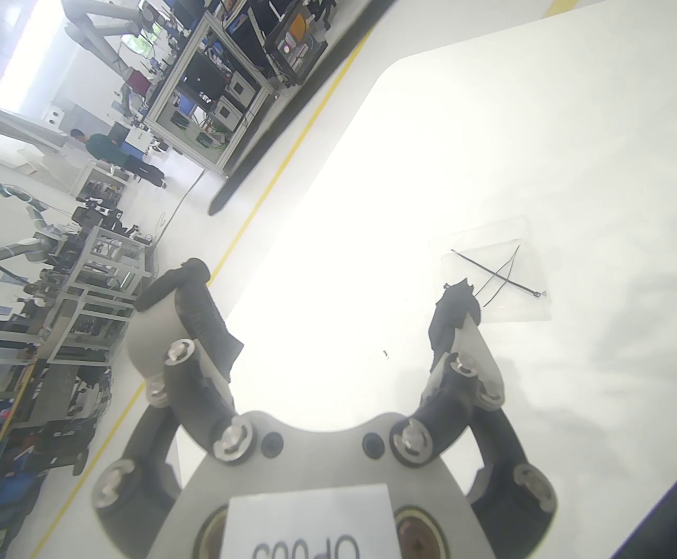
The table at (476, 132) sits 34.3 cm from the camera.
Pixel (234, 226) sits 239.7 cm from the camera.
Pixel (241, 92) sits 271.1 cm from the camera.
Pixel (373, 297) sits 35.4 cm from the camera.
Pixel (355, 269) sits 39.3 cm from the camera.
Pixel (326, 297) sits 41.2 cm from the camera.
